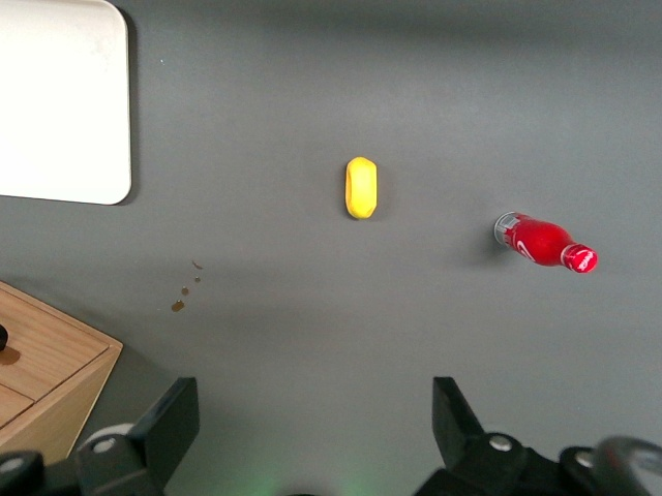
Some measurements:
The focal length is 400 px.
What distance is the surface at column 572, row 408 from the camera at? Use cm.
64.4 cm
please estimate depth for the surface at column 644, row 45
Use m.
0.525 m
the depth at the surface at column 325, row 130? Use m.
0.547 m
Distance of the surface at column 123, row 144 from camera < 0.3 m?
no
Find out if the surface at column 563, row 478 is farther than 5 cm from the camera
yes
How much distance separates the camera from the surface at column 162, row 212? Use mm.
570 mm
